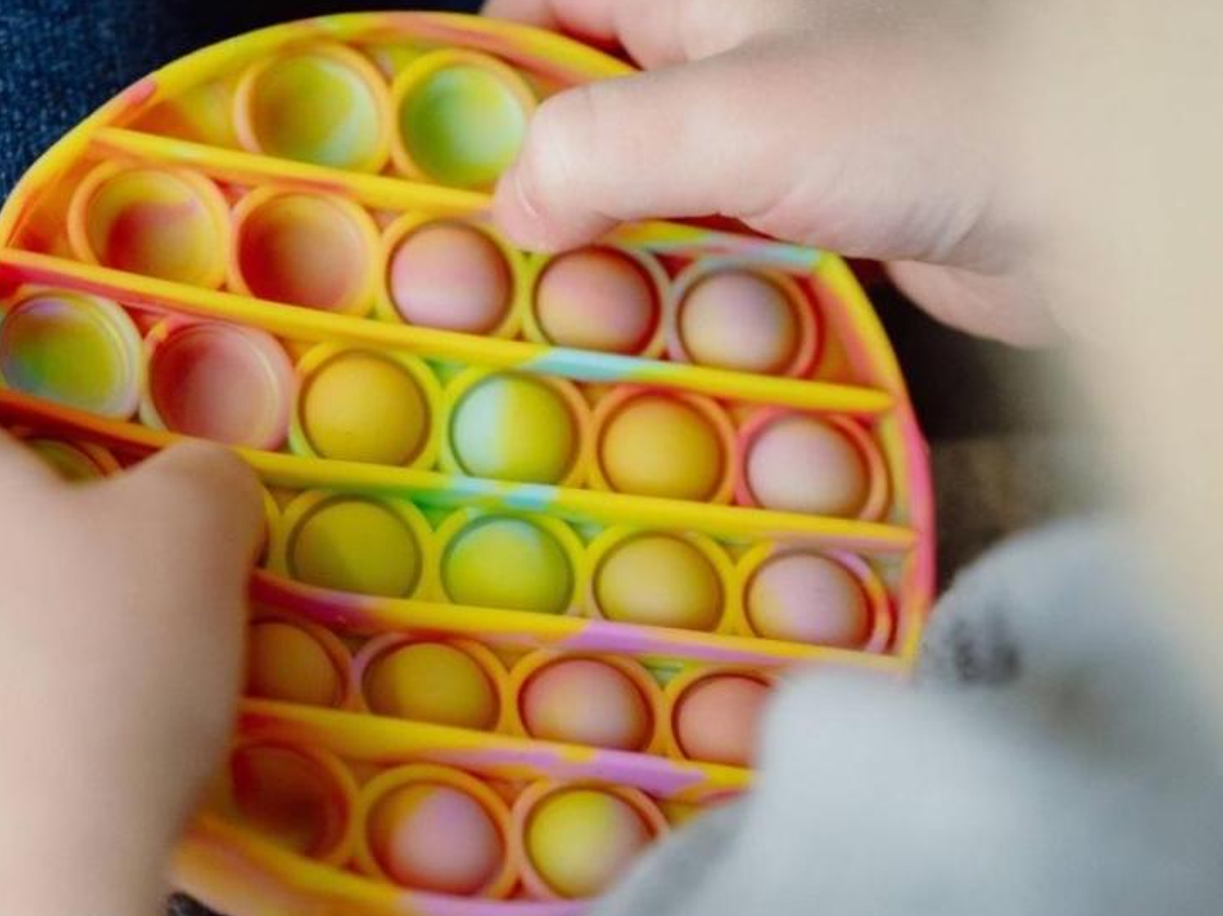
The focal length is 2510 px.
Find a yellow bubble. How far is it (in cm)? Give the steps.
Position in the image: (317, 110)
Endpoints: (241, 90), (387, 129)
Apparent size = sqrt((387 - 241)**2 + (129 - 90)**2) = 151 px
True size ~ 2.0 cm
Distance from the camera = focal length * true size / apparent size = 2510 * 2.0 / 151 = 33.2 cm
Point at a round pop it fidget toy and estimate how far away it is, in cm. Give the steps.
Position in the image: (458, 471)
Endpoints: (144, 82), (713, 796)
Apparent size = sqrt((713 - 144)**2 + (796 - 82)**2) = 913 px
True size ~ 11.5 cm
Distance from the camera = focal length * true size / apparent size = 2510 * 11.5 / 913 = 31.6 cm
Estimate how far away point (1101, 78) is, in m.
0.24
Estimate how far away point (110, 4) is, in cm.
33.9
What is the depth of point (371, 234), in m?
0.32
